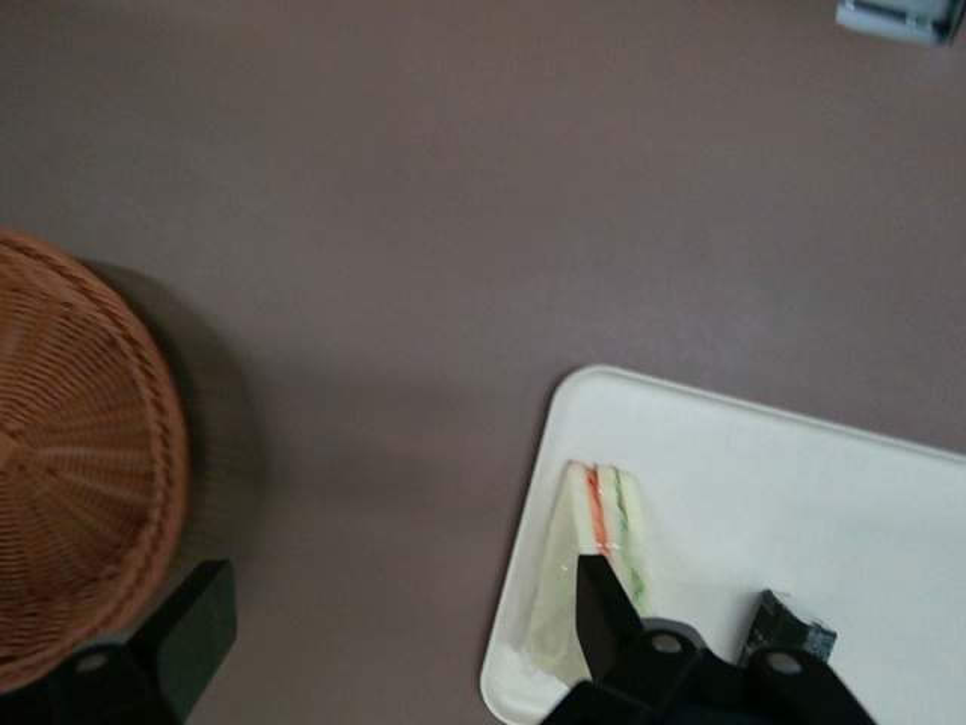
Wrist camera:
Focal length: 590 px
Current distance from fingertips to the reddish-brown basket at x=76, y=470? Report lengths in inches. Round it.
Answer: 14 inches
The cream tray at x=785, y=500 sideways from the fingers: how far? Report lengths in inches. Round it.
Answer: 9 inches right
Is the sandwich less than 6.7 inches from the gripper's fingertips? (yes/no)
Answer: No
From the tips of the fingers, how far forward along the approach axis is the cream tray? Report lengths in inches. Round it.
Answer: 9 inches
To get my fingers lined up with the small black packet, which way and how far do I move sideways? Report lengths in inches. Round it.
Answer: 8 inches right
How far forward, along the gripper's axis, is the small black packet from the tips of the jaws? Report lengths in inches. Round it.
Answer: 8 inches
What is the vertical displacement of the small black packet from the gripper axis in the tool frame? Report lengths in inches. Round it.
Answer: 6 inches down
